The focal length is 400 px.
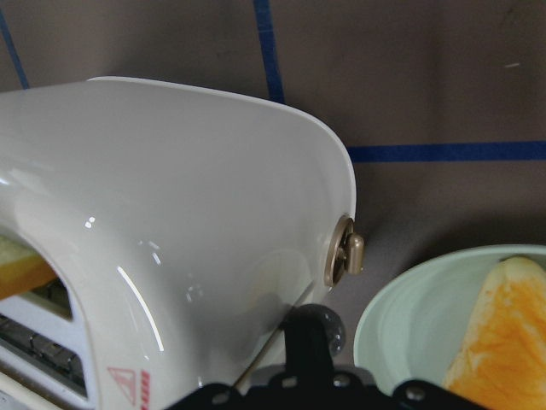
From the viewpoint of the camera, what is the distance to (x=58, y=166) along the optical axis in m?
0.131

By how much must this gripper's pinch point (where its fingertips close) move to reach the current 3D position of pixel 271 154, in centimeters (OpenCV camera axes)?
(-1.3, -8.0, 1.6)

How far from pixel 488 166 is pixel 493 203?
0.022 m

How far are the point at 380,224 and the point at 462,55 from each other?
10.6 cm

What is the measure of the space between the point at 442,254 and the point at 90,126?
0.667ft

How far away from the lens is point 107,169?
133mm

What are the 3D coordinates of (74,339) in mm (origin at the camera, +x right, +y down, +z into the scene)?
(-75, 50, 148)

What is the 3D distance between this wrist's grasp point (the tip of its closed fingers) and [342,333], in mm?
17

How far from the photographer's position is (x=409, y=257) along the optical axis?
25.2 centimetres

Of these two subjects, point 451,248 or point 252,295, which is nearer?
point 252,295

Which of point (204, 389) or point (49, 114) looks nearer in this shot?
point (204, 389)

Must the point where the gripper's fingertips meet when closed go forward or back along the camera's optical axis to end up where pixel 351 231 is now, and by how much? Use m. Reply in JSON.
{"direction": "forward", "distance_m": 0.057}

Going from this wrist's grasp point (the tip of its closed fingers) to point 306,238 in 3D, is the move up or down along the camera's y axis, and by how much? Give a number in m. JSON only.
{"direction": "up", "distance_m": 0.043}

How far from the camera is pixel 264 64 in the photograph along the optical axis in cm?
24.1

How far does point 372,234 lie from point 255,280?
0.443 feet

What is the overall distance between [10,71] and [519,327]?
427 millimetres

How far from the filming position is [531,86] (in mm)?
186

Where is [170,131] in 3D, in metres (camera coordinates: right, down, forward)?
(-0.044, -0.031, 0.166)

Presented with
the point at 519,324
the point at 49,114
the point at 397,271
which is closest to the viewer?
the point at 49,114

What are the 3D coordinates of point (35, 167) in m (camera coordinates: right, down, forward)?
(-0.079, -0.012, 0.130)

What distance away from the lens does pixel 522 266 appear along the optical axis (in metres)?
0.205

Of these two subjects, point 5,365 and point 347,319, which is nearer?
point 5,365

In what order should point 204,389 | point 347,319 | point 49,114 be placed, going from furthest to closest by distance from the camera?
point 347,319 → point 49,114 → point 204,389

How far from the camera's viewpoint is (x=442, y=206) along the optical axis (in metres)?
0.229

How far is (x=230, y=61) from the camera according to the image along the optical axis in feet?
0.820

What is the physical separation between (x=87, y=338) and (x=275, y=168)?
9.6 cm

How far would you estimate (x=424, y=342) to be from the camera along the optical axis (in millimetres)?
271
